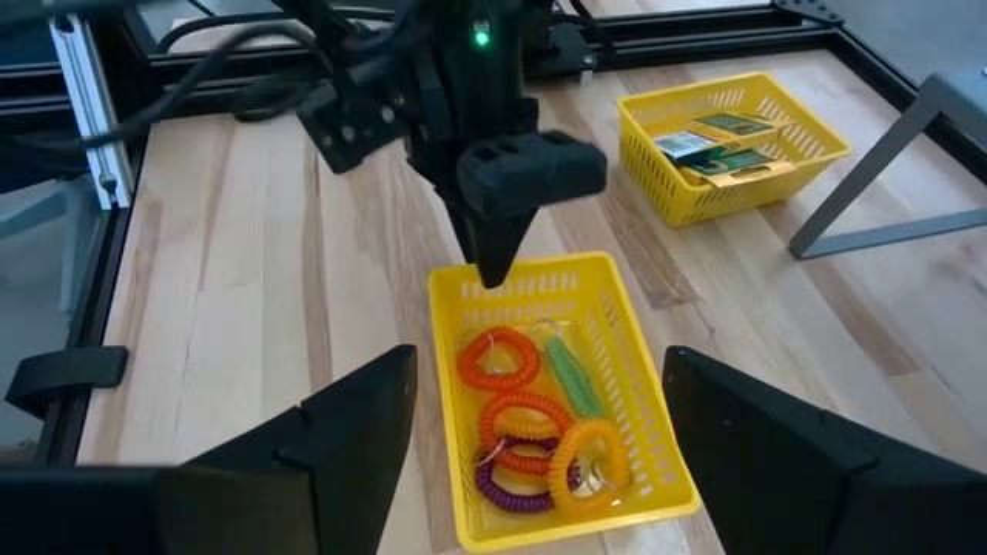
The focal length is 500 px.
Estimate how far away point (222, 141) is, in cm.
43.8
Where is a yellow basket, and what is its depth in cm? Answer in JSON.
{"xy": [748, 93], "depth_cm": 44.2}
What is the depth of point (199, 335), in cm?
32.7
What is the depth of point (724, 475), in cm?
8.2
